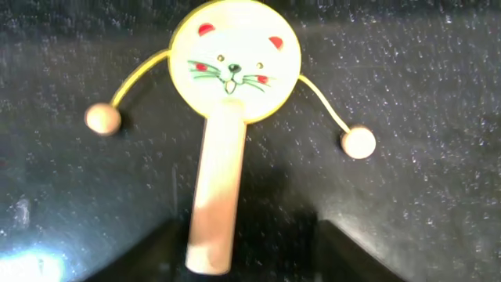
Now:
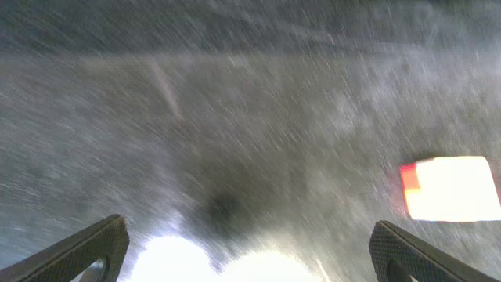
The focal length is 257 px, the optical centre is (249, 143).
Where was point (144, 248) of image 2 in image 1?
out of view
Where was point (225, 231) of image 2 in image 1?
out of view
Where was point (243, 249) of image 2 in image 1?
out of view
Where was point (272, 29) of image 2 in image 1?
out of view
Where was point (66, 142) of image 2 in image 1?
[450, 253]
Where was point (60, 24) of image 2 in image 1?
out of view
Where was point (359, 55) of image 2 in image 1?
out of view
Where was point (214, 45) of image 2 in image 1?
out of view
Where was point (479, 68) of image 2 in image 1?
out of view
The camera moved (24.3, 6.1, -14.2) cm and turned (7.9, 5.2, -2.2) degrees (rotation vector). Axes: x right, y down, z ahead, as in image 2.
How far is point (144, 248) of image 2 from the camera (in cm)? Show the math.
Match in image 1: out of view, so can't triangulate
Estimated depth ≈ 22.7 cm
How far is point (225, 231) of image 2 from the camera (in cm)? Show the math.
Match in image 1: out of view, so can't triangulate
Estimated depth ≈ 23.8 cm
